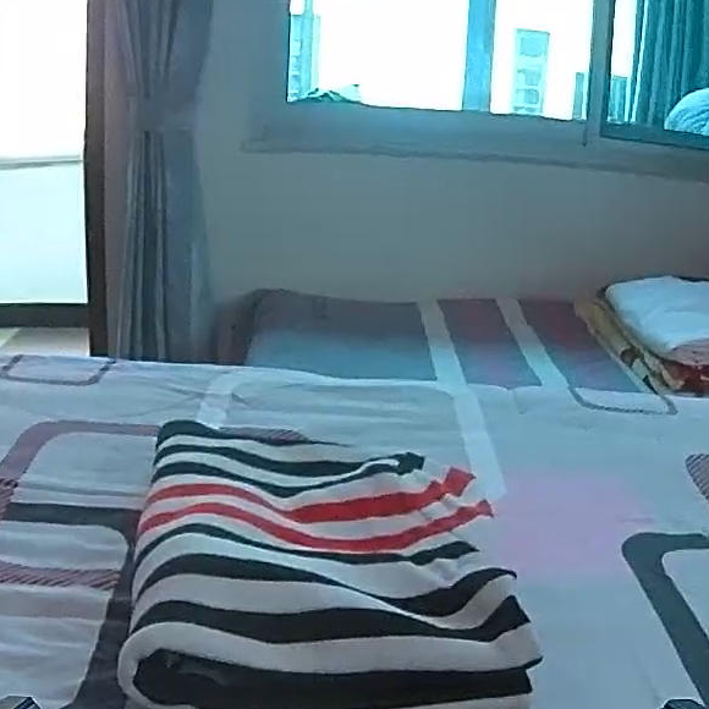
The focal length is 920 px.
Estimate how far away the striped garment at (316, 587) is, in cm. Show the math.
Physical span ≈ 22.8 cm
Endpoints: (134, 561), (526, 617)
Span in pixels = √((526 − 134)² + (617 − 561)²) = 396 px
Distance from the camera = focal length × physical span / span in pixels = 920 × 22.8 / 396 = 53.0 cm
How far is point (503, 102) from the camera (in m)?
2.21
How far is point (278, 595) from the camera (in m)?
0.50
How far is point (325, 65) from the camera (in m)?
2.20
